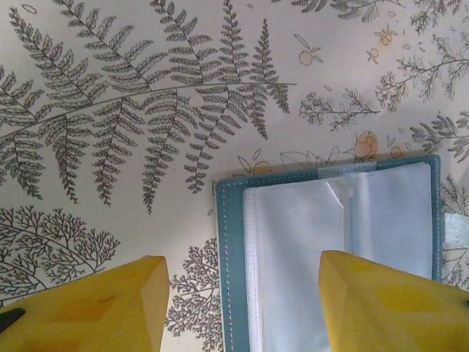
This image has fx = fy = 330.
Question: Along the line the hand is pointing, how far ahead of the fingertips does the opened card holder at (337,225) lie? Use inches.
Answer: 2.8

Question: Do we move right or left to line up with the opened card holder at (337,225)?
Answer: right

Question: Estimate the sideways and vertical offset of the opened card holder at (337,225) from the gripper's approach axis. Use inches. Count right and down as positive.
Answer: (2.0, 1.6)

